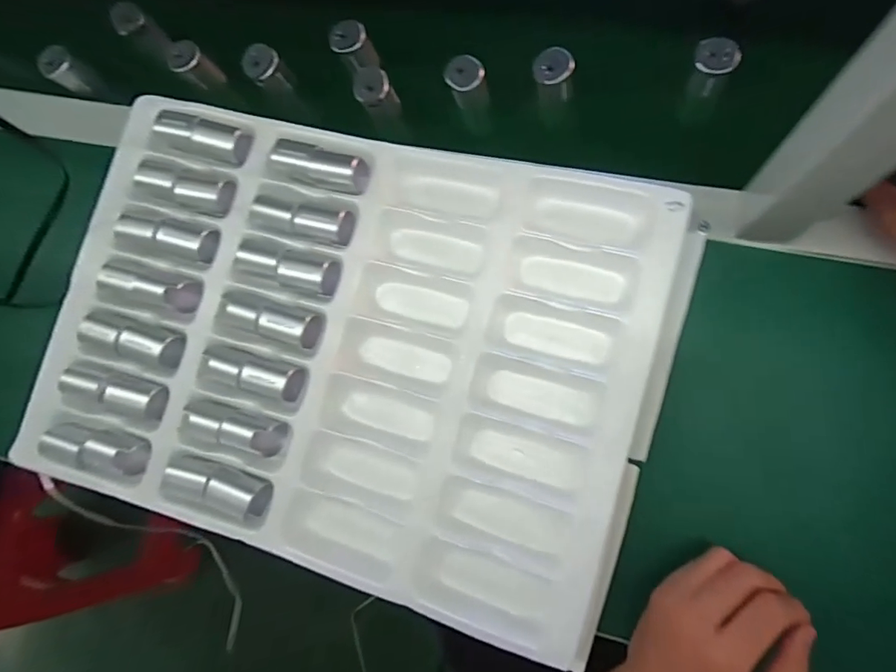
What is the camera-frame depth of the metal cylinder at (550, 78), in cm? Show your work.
Edges: (553, 46), (553, 104)
Real size across the view ≈ 4.7 cm
Apparent size = 104 − 46 = 58 px
Focal length ≈ 480 px
Distance = focal length × real size ÷ apparent size = 480 × 4.7 ÷ 58 = 38.9 cm
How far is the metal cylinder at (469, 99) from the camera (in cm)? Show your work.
Edges: (455, 56), (489, 130)
Real size across the view ≈ 7.0 cm
Apparent size = √((489 − 455)² + (130 − 56)²) = 81 px
Distance = focal length × real size ÷ apparent size = 480 × 7.0 ÷ 81 = 41.5 cm
